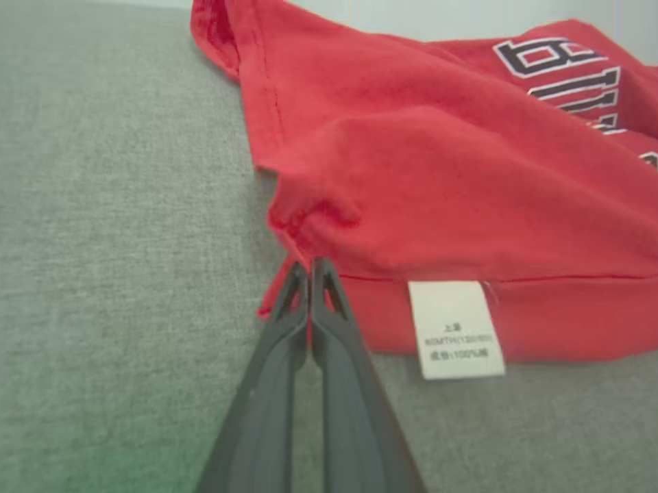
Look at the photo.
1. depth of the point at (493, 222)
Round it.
around 0.14 meters
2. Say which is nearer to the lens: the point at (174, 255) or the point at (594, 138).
the point at (174, 255)
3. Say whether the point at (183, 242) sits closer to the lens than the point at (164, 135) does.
yes
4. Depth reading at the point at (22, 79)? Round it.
around 0.14 meters
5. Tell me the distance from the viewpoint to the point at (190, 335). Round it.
around 0.10 meters
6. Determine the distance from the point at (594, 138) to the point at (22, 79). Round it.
around 0.28 meters
